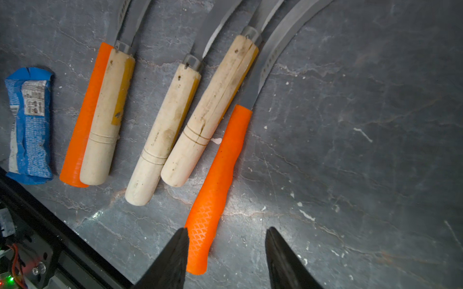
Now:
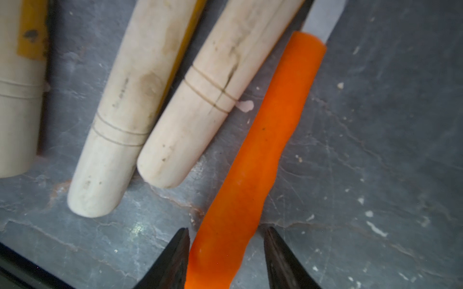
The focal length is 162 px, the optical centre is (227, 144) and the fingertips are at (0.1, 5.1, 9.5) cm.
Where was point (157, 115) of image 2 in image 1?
[171, 148]
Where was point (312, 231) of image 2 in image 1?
[266, 218]
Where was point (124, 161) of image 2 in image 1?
[155, 173]
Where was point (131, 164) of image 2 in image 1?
[158, 174]
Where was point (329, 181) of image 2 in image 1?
[270, 183]
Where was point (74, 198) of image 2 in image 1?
[129, 193]
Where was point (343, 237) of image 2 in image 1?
[287, 222]
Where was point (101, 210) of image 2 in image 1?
[141, 201]
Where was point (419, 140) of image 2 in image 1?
[317, 155]
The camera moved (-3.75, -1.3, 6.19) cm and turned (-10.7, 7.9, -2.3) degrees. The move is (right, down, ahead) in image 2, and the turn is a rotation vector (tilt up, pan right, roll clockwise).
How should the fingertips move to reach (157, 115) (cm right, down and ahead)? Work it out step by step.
Same point in image 1: (171, 148)
Lens distortion: small
Without the rotation = (171, 148) rotated by (10.7, -7.9, 2.3) degrees = (144, 114)
Disparity in x = 144 - 157 = -13 px
Pixels from centre = 144 - 227 = -83 px
Depth = (focal length × move right - pixels from centre × move ahead) / disparity = (162 × (-3.75) - (-83) × 6.19) / (-13) = (-607.5 - (-513.77)) / (-13) = -93.73 / (-13) = 7.2 cm
Right of the camera = (x - centre x) × depth / focal length = (157 - 227) × 7.2 / 162 = -3.1 cm
Down from the camera = (y - centre y) × depth / focal length = (115 - 144) × 7.2 / 162 = -1.3 cm
Offset = (right, down, depth) - fingertips = (-3.1, -1.3, 7.2) - (0.1, 5.1, 9.5) = (-3.2, -6.4, -2.3) cm
Between the fingers? no
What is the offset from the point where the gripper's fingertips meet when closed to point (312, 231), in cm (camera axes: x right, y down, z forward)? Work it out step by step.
Same point in image 1: (266, 218)
Lens distortion: small
Without the rotation = (266, 218) rotated by (10.7, -7.9, 2.3) degrees = (239, 184)
Disparity in x = 239 - 312 = -73 px
Pixels from centre = 239 - 227 = 12 px
Depth = (focal length × move right - pixels from centre × move ahead) / disparity = (162 × (-3.75) - 12 × 6.19) / (-73) = (-607.5 - 74.28) / (-73) = -681.78 / (-73) = 9.3 cm
Right of the camera ≈ 4.9 cm
Down from the camera ≈ 4.7 cm
Offset = (right, down, depth) - fingertips = (4.9, 4.7, 9.3) - (0.1, 5.1, 9.5) = (4.8, -0.4, -0.2) cm
Between the fingers? maybe
